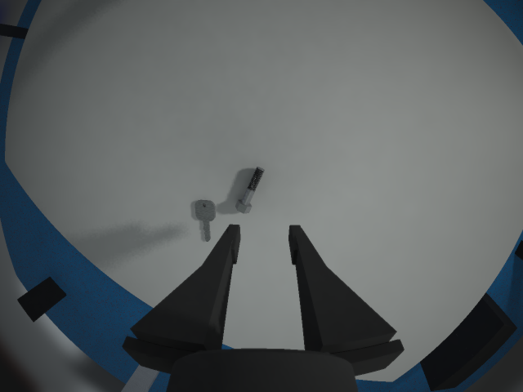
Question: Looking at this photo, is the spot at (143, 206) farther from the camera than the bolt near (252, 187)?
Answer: yep

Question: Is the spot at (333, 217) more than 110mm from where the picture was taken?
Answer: yep

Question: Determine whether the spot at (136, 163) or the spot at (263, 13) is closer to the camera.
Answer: the spot at (263, 13)

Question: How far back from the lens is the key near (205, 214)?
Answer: roughly 208mm

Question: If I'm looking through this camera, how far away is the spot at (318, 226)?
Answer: roughly 196mm

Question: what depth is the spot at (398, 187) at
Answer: roughly 175mm

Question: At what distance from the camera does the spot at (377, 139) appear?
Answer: roughly 168mm

